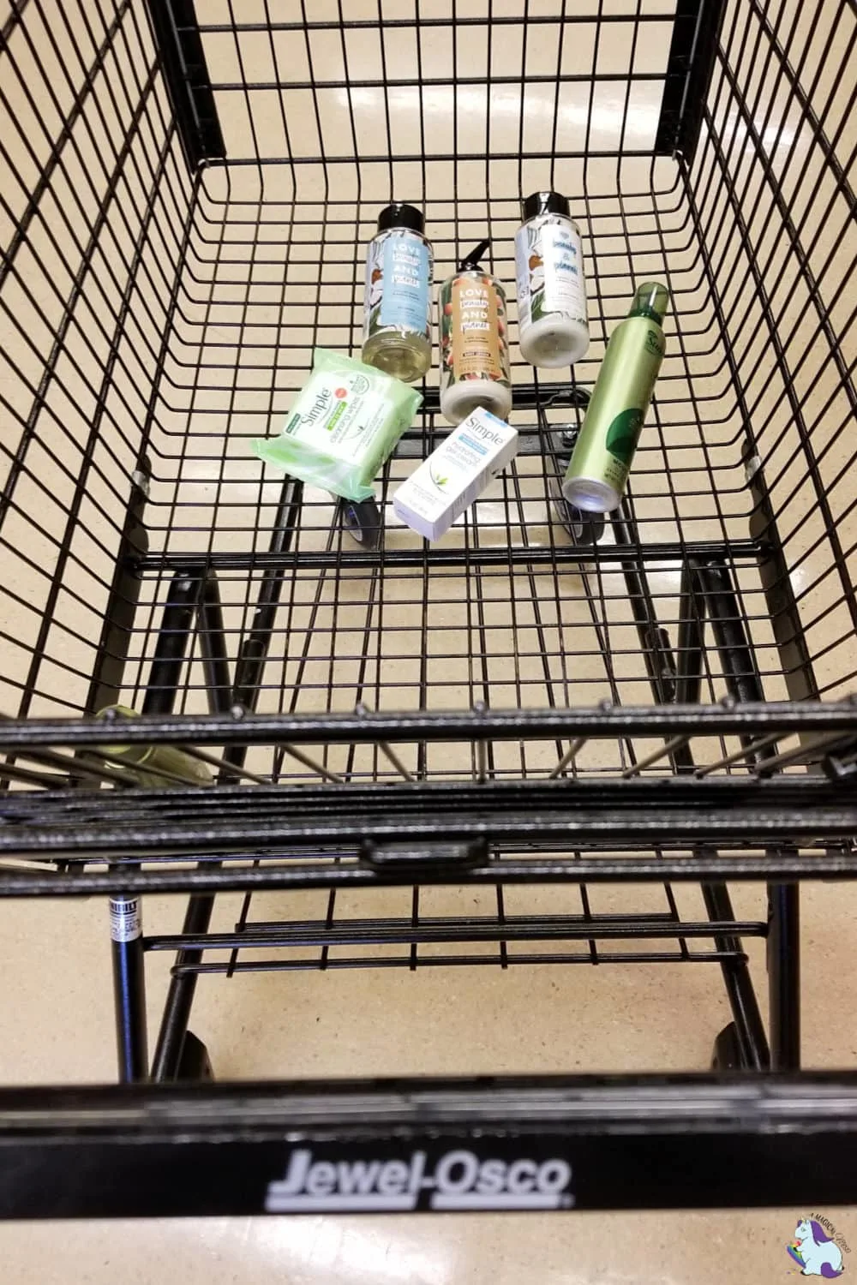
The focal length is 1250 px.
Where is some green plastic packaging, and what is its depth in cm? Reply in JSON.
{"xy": [342, 426], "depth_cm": 119.7}
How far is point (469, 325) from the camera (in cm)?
123.1
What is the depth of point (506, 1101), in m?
0.714
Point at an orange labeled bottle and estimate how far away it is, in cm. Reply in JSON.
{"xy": [474, 342], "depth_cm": 122.5}
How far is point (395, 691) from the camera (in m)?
1.705
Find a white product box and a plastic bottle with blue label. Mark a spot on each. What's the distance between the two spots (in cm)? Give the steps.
White product box: at (455, 475), depth ≈ 116.6 cm
Plastic bottle with blue label: at (398, 295), depth ≈ 123.6 cm
Difference across the image ≈ 19.5 cm
Depth difference = 123.6 − 116.6 = 7.0 cm
Distance = √(difference across the image² + depth difference²) = √(19.5² + 7.0²) = 20.7 cm
